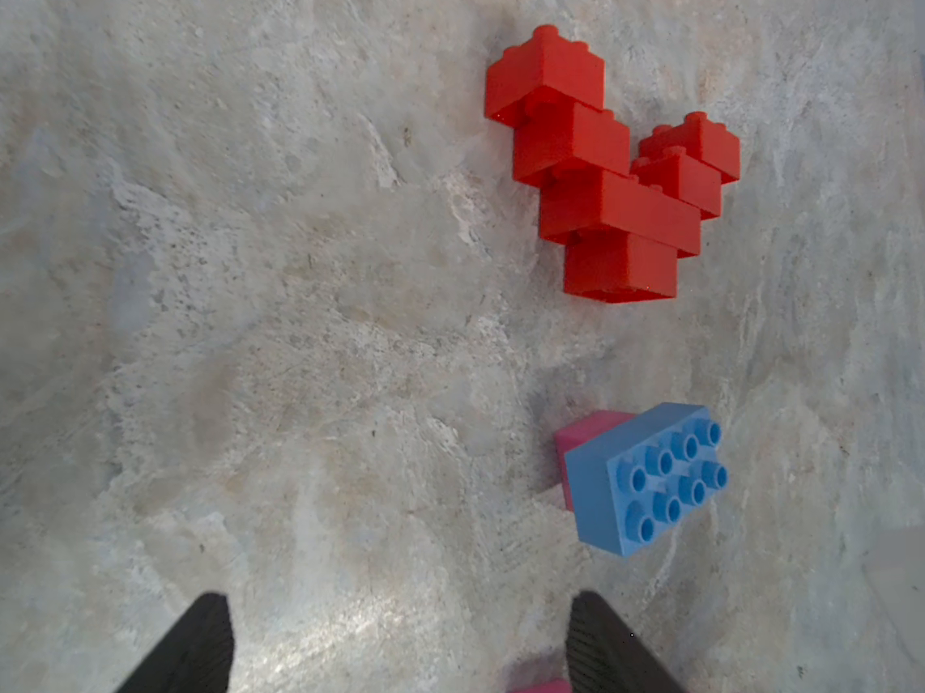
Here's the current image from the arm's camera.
(1) How far to the left or right of where the gripper is pointing is the blue brick @ 648,472 in inches?
Solution: Around 3.3in to the right.
(2) How far to the left or right of where the gripper is pointing is the pink block @ 599,422 in inches?
Solution: Around 3.0in to the right.
(3) Along the gripper's pointing direction, how far is the fingertip plane from the blue brick @ 648,472 in inches?
Solution: It's 3.1in.
(4) How far away along the pointing direction is the pink block @ 599,422 from the gripper fingertips in inches?
Solution: It's 4.3in.
